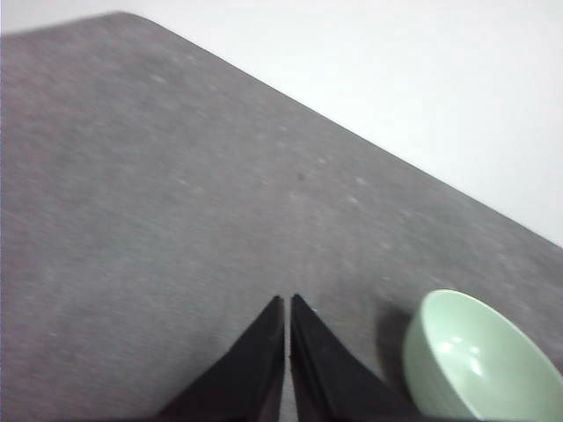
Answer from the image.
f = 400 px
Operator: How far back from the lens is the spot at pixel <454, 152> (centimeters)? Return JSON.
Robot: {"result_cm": 73.6}
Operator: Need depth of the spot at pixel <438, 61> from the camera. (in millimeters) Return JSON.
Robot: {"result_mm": 657}
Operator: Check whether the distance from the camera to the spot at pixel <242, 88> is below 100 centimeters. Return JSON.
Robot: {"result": true}
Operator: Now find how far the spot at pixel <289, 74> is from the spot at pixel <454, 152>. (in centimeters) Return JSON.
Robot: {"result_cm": 33.1}
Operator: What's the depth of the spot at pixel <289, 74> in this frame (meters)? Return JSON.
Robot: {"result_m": 0.685}
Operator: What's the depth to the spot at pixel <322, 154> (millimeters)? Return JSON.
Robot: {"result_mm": 579}
